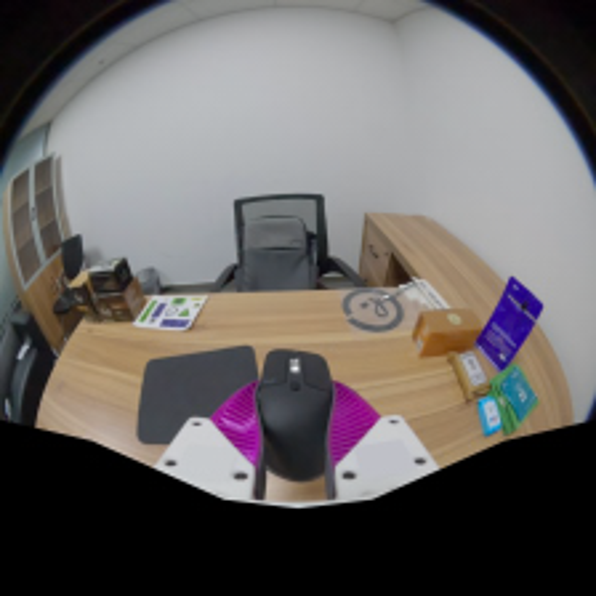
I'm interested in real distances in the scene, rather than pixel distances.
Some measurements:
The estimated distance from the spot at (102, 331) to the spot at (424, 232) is 141.7 cm.
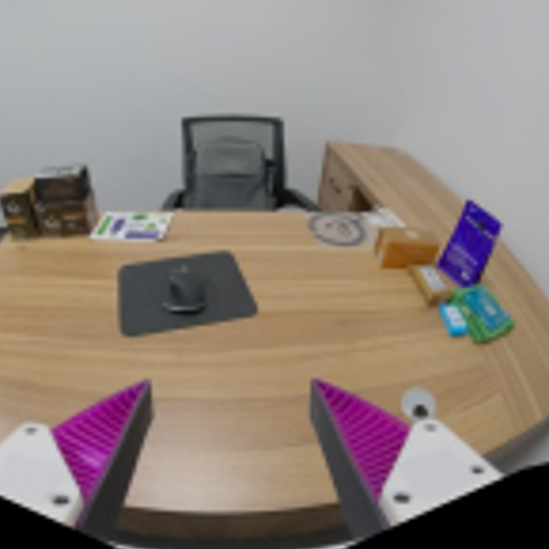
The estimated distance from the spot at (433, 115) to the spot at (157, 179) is 164.1 cm.
